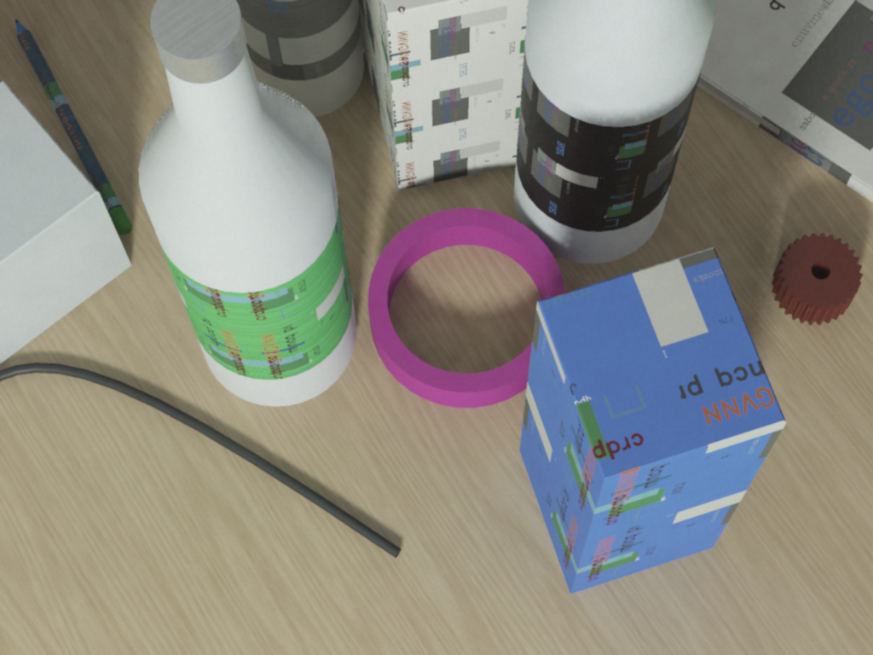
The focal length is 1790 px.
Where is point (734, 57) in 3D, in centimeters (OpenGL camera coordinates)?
(15.2, 13.8, -91.3)

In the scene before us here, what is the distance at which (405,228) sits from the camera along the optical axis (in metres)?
0.867

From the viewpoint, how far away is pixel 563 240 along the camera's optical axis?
0.866 m

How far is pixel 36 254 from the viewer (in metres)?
0.810

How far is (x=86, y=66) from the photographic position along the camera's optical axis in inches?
36.50

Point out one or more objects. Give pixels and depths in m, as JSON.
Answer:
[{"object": "gear", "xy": [817, 279], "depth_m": 0.858}]

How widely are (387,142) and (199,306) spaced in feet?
0.612

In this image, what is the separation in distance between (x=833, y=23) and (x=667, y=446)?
0.358 m

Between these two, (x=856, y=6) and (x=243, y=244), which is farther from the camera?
(x=856, y=6)

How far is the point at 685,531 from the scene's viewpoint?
779mm

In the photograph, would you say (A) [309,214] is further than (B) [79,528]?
No

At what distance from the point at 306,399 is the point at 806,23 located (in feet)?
1.058

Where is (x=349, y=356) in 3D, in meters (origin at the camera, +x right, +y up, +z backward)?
(-0.042, -0.014, -0.863)

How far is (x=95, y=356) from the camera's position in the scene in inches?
34.31

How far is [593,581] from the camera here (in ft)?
2.680

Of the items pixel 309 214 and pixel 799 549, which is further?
pixel 799 549

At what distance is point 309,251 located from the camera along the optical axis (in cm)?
71.2

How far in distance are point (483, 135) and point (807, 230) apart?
17.0 cm
